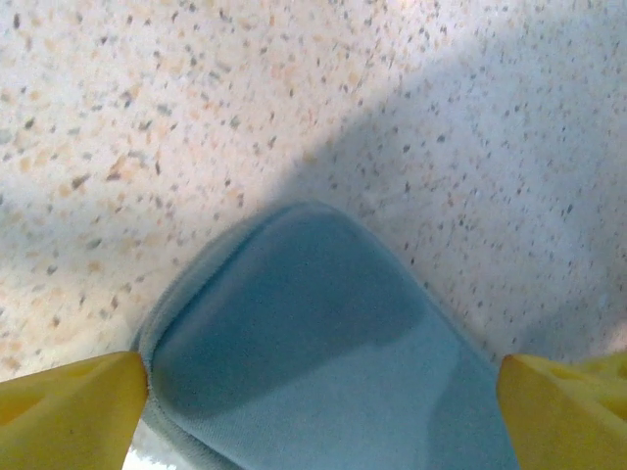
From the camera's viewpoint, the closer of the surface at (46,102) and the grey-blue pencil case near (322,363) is the surface at (46,102).
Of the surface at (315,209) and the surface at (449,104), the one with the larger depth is the surface at (449,104).
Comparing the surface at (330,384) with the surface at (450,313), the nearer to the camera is the surface at (330,384).
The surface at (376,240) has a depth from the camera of 14.8cm.
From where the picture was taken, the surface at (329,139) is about 13.7cm away.
